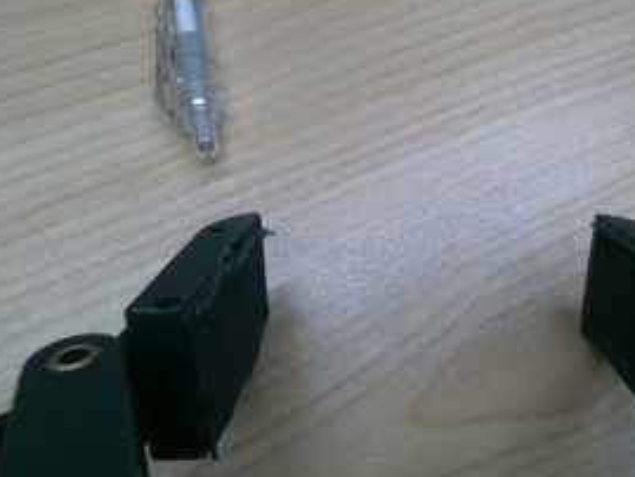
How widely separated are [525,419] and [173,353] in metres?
0.066

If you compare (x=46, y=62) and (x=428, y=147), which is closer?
(x=428, y=147)

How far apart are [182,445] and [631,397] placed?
3.17 inches

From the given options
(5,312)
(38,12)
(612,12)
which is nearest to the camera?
(5,312)

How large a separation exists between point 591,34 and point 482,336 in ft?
0.323

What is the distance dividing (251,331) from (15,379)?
54 mm

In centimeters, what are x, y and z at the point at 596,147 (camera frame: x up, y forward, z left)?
(2.3, 12.0, -6.9)

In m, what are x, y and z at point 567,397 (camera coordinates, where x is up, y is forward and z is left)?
(-0.031, 0.094, -0.048)

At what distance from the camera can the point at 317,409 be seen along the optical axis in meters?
0.099

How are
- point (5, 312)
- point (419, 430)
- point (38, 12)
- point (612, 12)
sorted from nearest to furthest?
point (419, 430) < point (5, 312) < point (612, 12) < point (38, 12)

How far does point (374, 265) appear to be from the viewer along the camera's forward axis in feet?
0.365

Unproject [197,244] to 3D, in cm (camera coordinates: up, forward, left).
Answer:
(-0.1, 8.2, 1.8)

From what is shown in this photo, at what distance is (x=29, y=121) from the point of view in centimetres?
14.1

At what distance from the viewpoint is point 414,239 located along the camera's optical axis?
113 millimetres

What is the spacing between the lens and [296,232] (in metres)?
0.117

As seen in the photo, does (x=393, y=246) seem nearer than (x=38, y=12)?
Yes

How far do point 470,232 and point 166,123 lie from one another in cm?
8.2

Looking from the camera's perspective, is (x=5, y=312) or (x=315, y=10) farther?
(x=315, y=10)

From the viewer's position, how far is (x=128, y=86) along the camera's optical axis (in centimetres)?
14.4

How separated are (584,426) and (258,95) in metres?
0.109

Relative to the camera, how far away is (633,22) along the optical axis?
0.139 m

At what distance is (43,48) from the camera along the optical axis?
154 millimetres

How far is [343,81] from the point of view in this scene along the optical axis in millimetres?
138
